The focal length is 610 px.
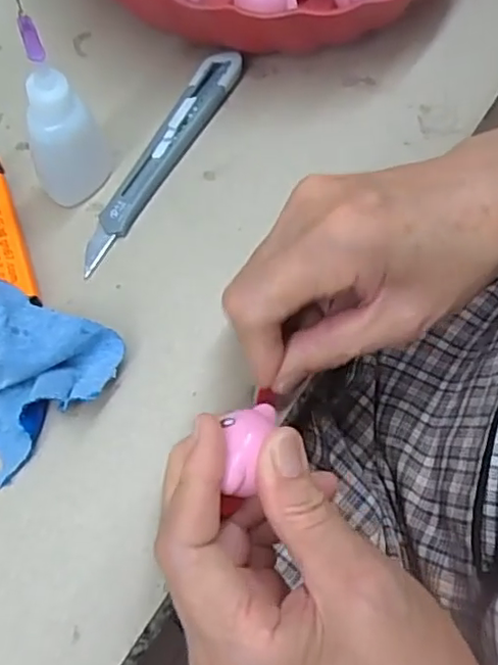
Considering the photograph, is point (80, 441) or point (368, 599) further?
point (80, 441)

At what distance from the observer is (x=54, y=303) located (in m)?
0.272

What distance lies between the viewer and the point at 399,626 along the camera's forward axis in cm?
17.7

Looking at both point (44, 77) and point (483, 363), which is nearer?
point (44, 77)

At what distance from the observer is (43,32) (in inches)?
13.23

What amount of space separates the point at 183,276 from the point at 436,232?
0.118 meters

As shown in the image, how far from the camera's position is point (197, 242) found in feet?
0.943

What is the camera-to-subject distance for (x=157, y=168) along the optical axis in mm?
295

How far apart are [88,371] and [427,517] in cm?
17.8

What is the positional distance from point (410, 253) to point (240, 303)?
0.197ft

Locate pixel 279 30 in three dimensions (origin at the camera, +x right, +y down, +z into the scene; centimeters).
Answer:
(1.4, -14.3, 29.0)

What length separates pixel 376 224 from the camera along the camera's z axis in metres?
0.203

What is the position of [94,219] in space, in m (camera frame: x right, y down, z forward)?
(-0.073, -0.054, 0.290)

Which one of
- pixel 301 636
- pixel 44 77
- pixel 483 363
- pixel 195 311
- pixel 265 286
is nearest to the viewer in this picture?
pixel 301 636

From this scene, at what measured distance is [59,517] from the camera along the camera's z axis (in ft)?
0.778

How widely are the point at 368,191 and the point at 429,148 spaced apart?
0.126 meters

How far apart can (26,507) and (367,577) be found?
13.5 cm

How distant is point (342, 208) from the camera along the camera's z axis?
0.202m

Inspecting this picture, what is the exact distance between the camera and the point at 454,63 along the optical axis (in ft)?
1.104

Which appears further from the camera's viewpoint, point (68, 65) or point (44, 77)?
point (68, 65)

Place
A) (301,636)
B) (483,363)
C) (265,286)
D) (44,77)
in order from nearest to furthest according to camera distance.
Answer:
(301,636)
(265,286)
(44,77)
(483,363)

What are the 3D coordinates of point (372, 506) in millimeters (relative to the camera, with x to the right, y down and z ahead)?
(59, 83, 289)

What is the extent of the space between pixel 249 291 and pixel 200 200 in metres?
0.106
